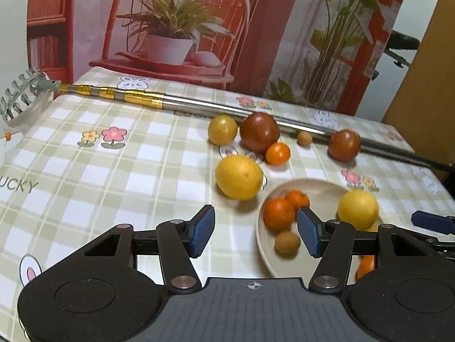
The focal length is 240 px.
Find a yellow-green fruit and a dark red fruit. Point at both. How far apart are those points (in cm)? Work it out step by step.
Yellow-green fruit: pixel (222, 130), depth ≈ 34.4 cm
Dark red fruit: pixel (259, 132), depth ≈ 35.1 cm
Offset across the image ≈ 5.2 cm
Depth offset = 35.1 − 34.4 = 0.7 cm
Straight-line distance = √(offset across the image² + depth offset²) = √(5.2² + 0.7²) = 5.2 cm
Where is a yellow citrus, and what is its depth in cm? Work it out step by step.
Pixel: (239, 177)
Opposite edges: (221, 159), (256, 195)
Size in pixels = √((256 − 221)² + (195 − 159)²) = 50 px
Physical size ≈ 5.8 cm
Distance from the camera = focal length × physical size ÷ size in pixels = 240 × 5.8 ÷ 50 = 27.8 cm
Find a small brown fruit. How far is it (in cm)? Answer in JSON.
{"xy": [287, 242], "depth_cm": 23.5}
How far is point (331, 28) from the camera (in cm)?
64.2
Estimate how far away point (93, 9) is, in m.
0.461
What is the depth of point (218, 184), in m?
0.280
